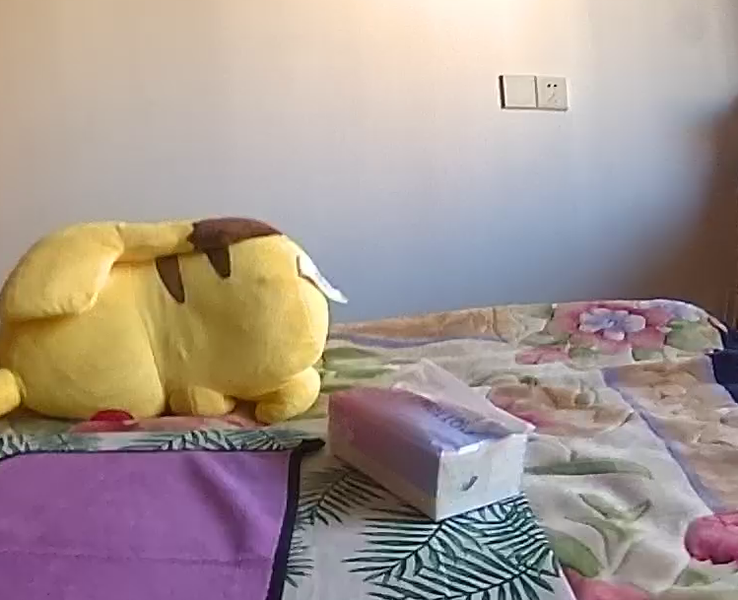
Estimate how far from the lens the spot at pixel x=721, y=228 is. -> 1.78 meters or so.
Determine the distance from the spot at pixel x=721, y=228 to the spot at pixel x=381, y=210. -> I'd say 0.91 meters.
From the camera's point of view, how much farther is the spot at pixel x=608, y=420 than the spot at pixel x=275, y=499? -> Roughly 0.22 meters farther from the camera.
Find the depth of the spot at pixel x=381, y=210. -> I'd estimate 1.78 meters.
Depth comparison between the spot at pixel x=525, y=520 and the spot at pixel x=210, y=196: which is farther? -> the spot at pixel x=210, y=196
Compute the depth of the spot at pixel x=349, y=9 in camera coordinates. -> I'd estimate 1.68 meters.
